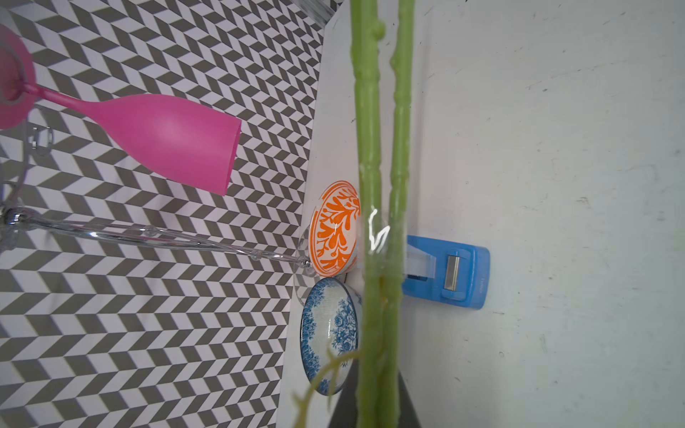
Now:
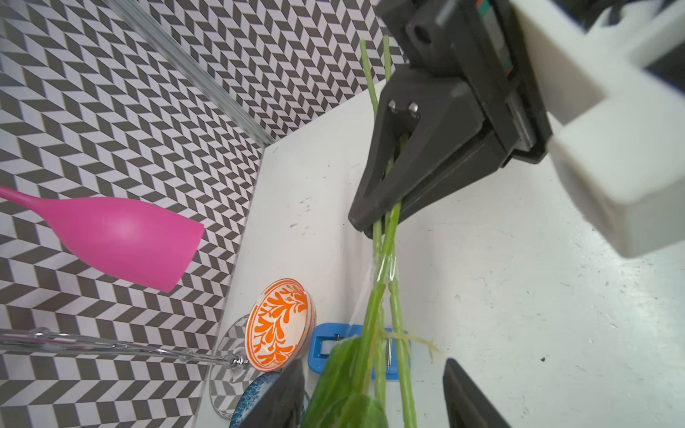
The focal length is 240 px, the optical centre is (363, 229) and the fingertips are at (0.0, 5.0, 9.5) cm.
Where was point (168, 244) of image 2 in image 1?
[206, 141]
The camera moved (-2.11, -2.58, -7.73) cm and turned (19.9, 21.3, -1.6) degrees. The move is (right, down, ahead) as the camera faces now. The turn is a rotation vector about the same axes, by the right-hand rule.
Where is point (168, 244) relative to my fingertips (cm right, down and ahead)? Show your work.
Match in image 1: (206, 141)
Lens distortion: small
With the camera's turn undone = (206, 141) rotated by (-19.9, -21.3, 1.6) degrees = (55, 205)
Shift in x = 55 - 168 = -113 px
Pixels from centre = 55 - 363 = -308 px
Depth = (focal length · move right - pixels from centre · move ahead) / shift = (240 · (-2.11) - (-308) · (-7.73)) / (-113) = (-506.4 - 2380.84) / (-113) = -2887.24 / (-113) = 25.6 cm
Right of the camera = (x - centre x) · depth / focal length = (168 - 363) · 25.6 / 240 = -20.8 cm
Down from the camera = (y - centre y) · depth / focal length = (244 - 229) · 25.6 / 240 = 1.6 cm
From the fingertips = (right, down, depth) - fingertips = (-20.8, 1.6, 25.6) - (0.0, 5.0, 9.5) = (-20.8, -3.4, 16.1) cm
If I closed now, would that point be between the fingertips? no
